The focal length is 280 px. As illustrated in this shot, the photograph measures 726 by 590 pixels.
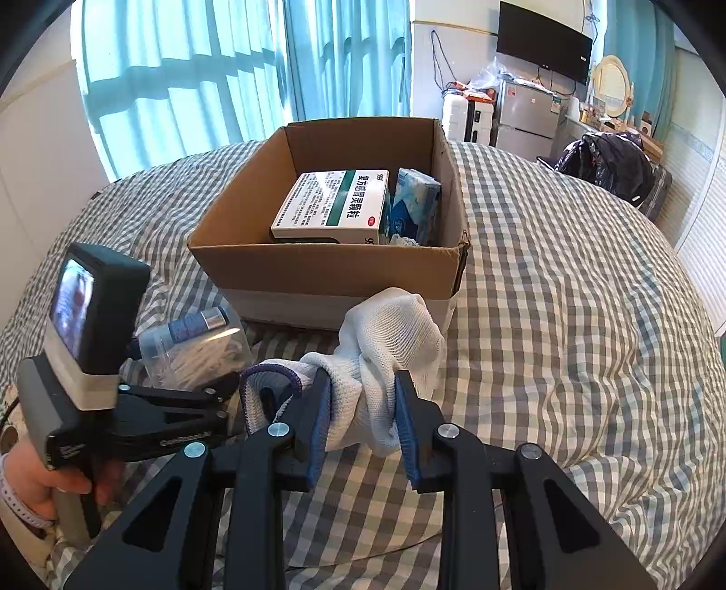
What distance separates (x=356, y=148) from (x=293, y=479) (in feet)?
1.090

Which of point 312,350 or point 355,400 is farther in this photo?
point 312,350

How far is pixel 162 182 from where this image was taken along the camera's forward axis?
0.467 m

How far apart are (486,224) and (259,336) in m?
0.270

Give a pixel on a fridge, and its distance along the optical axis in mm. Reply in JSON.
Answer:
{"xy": [526, 113], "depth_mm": 1164}

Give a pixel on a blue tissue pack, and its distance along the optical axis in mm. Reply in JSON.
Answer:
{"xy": [414, 204], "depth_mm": 230}

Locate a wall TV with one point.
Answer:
(544, 40)

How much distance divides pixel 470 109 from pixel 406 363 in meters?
1.693

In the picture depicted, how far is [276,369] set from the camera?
11.2 centimetres

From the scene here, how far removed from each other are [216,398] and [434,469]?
15.8 centimetres

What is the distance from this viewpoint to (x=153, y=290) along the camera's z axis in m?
0.280

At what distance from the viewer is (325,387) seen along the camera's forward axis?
0.325 ft

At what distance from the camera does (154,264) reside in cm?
31.3

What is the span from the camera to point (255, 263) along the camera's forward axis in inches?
6.54

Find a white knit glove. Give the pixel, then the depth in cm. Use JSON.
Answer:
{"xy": [386, 353], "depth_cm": 11.6}

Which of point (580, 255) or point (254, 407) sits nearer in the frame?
point (254, 407)

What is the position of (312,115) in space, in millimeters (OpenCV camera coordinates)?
(-388, -1478, 1793)

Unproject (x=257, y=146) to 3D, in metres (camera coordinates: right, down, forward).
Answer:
(-0.207, -0.313, 0.463)

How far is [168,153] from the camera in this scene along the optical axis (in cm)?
82.4

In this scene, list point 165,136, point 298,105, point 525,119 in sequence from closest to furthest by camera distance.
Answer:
point 165,136
point 525,119
point 298,105

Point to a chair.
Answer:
(608, 158)

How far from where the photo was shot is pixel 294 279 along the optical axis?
17.2 centimetres
